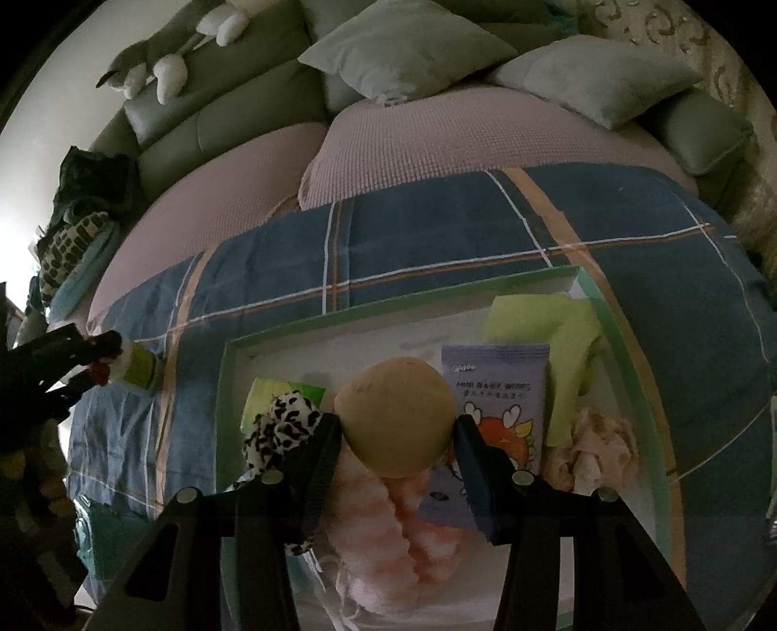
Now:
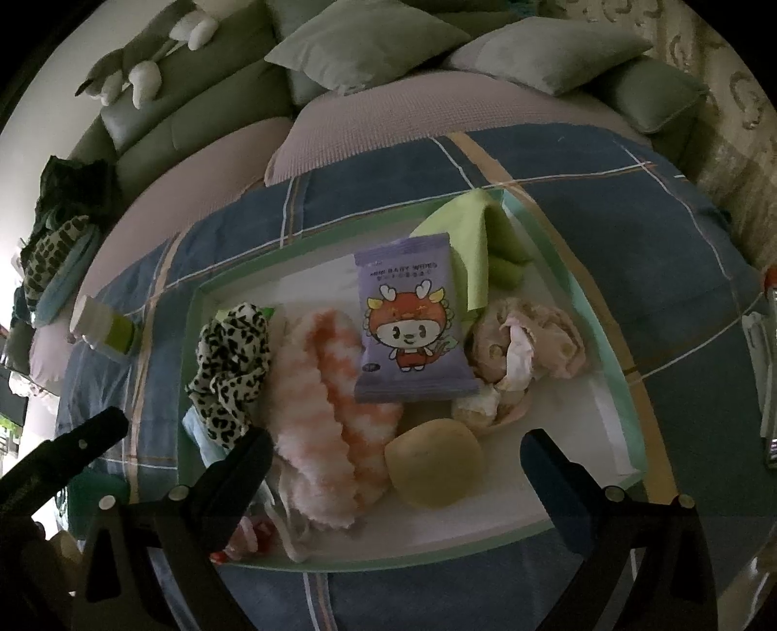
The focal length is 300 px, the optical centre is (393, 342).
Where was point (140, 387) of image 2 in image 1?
[164, 430]
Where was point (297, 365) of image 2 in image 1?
[363, 479]
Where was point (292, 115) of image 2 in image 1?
[325, 121]
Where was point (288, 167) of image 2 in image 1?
[325, 186]
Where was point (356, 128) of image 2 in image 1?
[401, 149]
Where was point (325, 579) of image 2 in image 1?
out of view
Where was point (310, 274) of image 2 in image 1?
[361, 342]
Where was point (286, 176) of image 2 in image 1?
[324, 199]
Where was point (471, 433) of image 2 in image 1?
hidden
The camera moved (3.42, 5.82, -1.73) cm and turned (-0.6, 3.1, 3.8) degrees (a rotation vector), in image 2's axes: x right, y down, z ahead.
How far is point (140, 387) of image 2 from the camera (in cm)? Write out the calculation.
Same point in image 1: (164, 430)
Lens distortion: too large to triangulate
Estimated depth ≈ 24.2 cm
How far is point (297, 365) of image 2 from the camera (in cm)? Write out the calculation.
Same point in image 1: (363, 479)
Lens distortion: too large to triangulate
Estimated depth ≈ 16.0 cm
